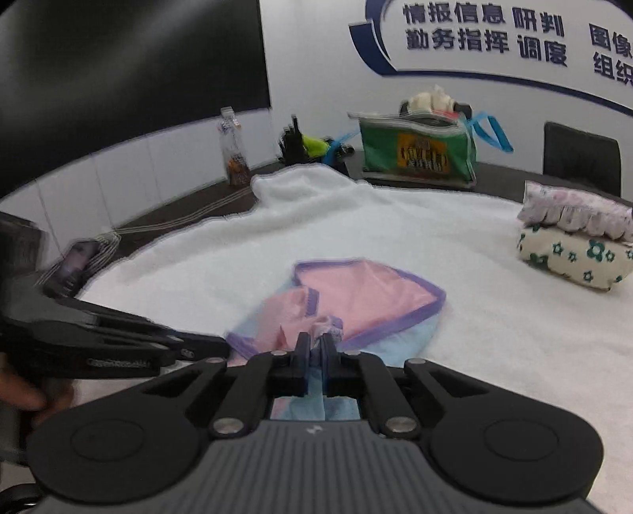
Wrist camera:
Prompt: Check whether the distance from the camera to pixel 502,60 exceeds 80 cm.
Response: Yes

